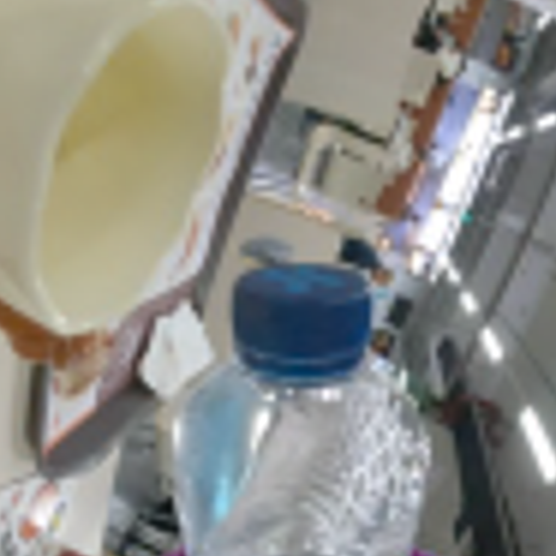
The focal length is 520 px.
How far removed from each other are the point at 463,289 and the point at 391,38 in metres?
7.70

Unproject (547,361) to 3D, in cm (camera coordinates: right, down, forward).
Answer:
(300.5, 86.3, 524.5)

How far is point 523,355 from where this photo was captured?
6.06m

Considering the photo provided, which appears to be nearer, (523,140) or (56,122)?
(56,122)

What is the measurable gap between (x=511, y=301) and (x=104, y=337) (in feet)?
23.78

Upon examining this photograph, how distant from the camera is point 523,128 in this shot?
714.2cm

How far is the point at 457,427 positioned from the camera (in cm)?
659.8

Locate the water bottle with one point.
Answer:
(289, 493)

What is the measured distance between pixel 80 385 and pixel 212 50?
29.6 cm

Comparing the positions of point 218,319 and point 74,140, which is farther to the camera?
point 218,319

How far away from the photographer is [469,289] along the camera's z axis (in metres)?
7.84

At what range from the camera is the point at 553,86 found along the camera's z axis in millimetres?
6645

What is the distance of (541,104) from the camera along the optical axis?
693.1 cm

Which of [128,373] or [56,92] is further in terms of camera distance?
[128,373]

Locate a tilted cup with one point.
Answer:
(62, 152)

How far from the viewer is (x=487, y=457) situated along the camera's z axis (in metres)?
5.51

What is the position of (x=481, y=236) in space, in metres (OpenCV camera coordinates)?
(3.179, -0.728, 7.811)

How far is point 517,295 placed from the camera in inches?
263.85

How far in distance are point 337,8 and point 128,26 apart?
0.62 m
